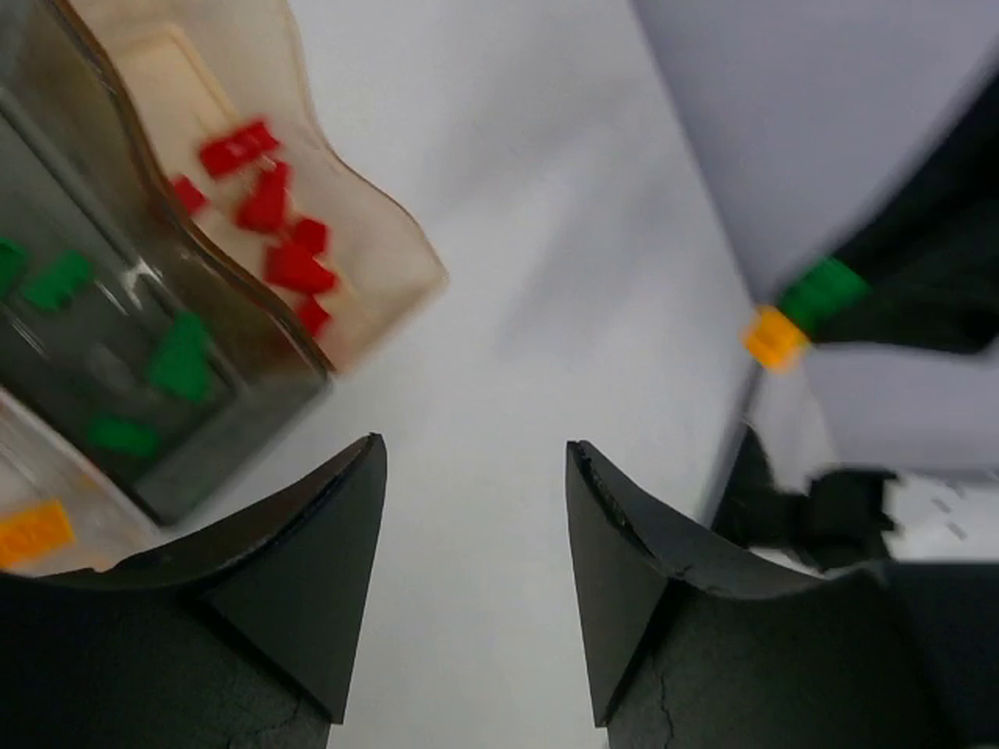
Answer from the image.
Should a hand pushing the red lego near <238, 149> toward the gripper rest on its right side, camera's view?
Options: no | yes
no
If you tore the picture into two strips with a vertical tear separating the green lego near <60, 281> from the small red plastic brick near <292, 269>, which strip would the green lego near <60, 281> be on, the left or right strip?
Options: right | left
left
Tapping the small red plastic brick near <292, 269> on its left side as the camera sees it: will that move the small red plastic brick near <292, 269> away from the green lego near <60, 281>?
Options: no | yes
yes
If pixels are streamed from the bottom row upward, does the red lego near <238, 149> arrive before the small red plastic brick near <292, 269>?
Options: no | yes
no
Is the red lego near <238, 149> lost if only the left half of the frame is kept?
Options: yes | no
no
